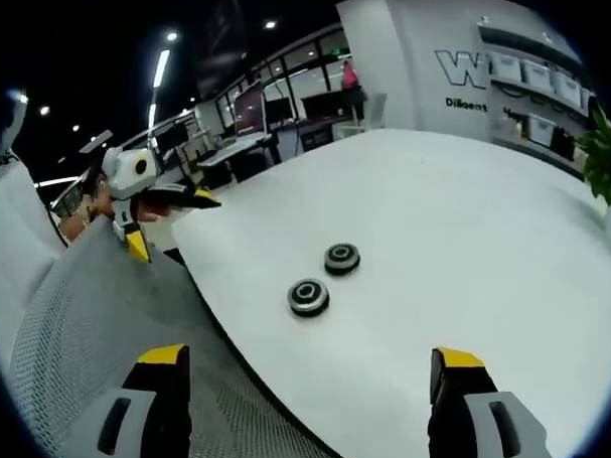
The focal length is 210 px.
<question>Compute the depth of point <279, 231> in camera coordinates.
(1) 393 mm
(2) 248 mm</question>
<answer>1</answer>
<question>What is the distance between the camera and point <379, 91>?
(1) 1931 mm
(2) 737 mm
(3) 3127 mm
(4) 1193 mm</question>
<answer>1</answer>
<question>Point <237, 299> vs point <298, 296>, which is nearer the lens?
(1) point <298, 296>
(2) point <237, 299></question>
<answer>1</answer>
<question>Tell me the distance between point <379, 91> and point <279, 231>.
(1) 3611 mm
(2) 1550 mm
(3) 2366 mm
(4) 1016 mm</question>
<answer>3</answer>
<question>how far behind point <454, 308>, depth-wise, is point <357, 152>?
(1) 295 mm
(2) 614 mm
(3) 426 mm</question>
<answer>2</answer>
